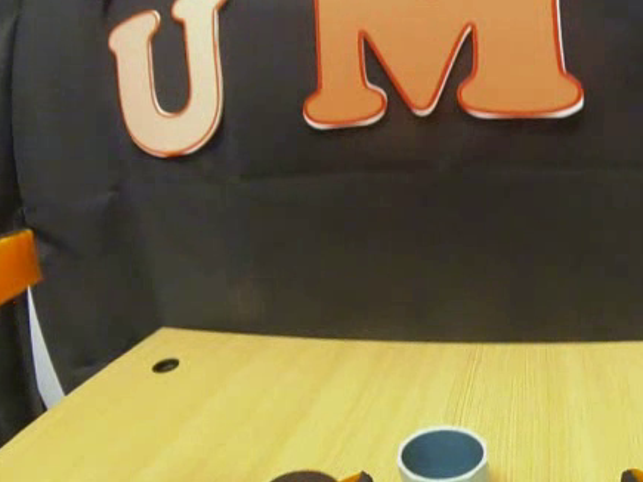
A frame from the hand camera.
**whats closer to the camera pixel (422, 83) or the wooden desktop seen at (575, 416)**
wooden desktop seen at (575, 416)

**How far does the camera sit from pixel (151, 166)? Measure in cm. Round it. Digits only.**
80

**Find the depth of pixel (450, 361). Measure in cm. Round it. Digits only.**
64

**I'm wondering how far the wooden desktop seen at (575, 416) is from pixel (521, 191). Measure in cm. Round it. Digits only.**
32

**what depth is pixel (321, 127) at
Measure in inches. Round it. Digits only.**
25

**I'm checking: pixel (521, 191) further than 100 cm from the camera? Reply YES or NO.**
NO

